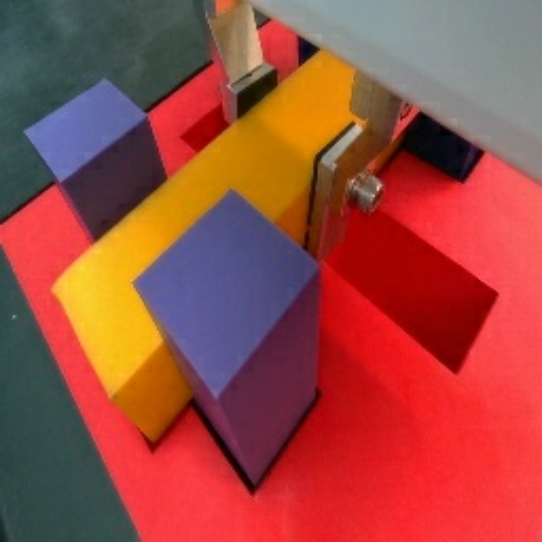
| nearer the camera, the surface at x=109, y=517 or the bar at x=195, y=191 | the bar at x=195, y=191 |
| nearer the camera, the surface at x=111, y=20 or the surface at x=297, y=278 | the surface at x=297, y=278 |
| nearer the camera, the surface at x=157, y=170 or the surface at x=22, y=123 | the surface at x=157, y=170 |
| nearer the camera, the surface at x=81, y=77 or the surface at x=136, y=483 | the surface at x=136, y=483 |
